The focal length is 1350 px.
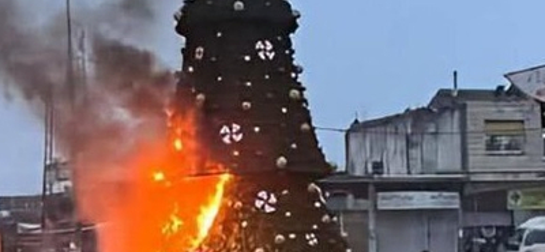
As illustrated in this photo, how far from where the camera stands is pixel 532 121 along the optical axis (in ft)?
175

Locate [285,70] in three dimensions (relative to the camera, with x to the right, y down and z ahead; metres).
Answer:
(0.19, -0.83, 20.11)

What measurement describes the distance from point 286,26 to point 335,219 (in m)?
3.10

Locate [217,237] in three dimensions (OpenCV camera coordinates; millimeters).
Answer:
(-774, 1564, 18934)

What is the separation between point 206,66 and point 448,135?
34885 mm

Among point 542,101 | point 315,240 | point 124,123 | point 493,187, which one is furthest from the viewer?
point 493,187

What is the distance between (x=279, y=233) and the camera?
18976 mm

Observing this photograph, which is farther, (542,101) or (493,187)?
(493,187)

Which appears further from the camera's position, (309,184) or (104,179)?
(104,179)

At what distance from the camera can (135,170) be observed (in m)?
22.4

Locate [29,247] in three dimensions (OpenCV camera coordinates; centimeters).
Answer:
(-571, 285, 3158)

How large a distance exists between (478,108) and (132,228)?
32919 mm

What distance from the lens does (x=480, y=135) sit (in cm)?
5281

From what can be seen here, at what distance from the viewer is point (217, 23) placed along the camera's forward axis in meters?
19.7

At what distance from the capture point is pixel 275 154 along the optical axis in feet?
63.7

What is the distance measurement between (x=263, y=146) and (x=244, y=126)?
0.40 m

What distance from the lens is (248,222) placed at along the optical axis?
19.0 meters

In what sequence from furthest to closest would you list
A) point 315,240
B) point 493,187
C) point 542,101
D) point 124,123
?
point 493,187 > point 124,123 > point 315,240 > point 542,101

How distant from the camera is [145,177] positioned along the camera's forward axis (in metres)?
21.4

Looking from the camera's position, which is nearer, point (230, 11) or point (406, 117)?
point (230, 11)

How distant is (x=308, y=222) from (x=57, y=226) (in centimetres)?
1540

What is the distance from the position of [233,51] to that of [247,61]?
0.84 ft

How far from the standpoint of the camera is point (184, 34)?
20.4 meters
